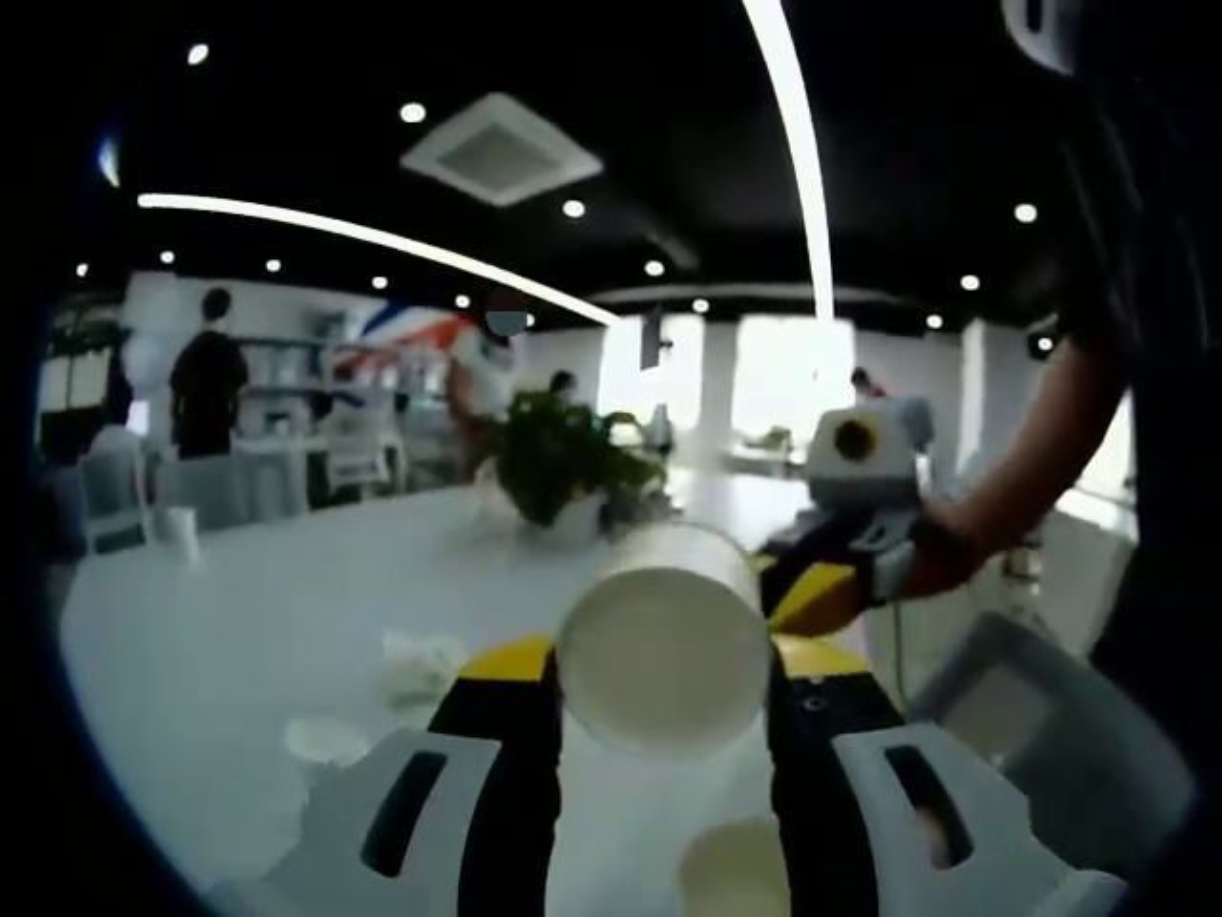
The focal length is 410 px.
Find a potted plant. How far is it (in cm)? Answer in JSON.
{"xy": [558, 457], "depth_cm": 70.5}
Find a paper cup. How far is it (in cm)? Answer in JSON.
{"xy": [663, 650], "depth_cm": 8.7}
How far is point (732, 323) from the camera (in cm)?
538.3
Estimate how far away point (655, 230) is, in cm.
354.9
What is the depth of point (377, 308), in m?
4.06
